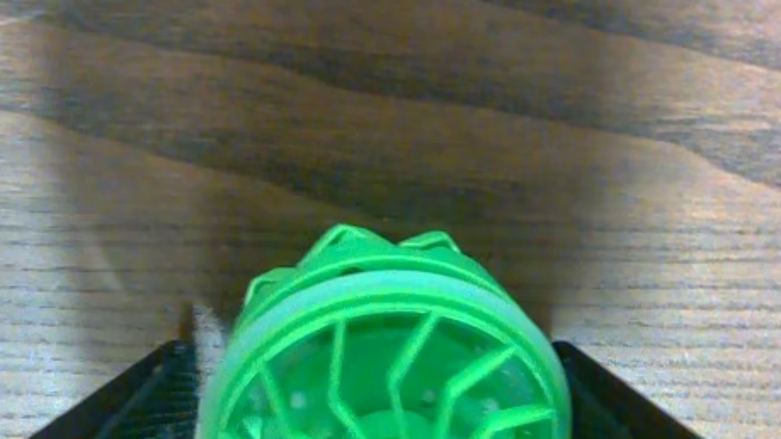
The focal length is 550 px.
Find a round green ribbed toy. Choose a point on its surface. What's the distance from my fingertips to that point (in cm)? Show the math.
Where the fingertips would meet: pixel (354, 372), depth ≈ 9.5 cm
Round green ribbed toy: pixel (387, 380), depth ≈ 7.2 cm
Ahead = object depth − fingertip depth = 7.2 − 9.5 = -2.3 cm
Right of the fingertips ≈ 0.4 cm
Down from the fingertips ≈ -0.7 cm
Straight-line distance = √(ahead² + right² + down²) = √((-2.3)² + 0.4² + (-0.7)²) = 2.4 cm
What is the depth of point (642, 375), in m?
0.103
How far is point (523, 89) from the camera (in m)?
0.087
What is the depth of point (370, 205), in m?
0.091
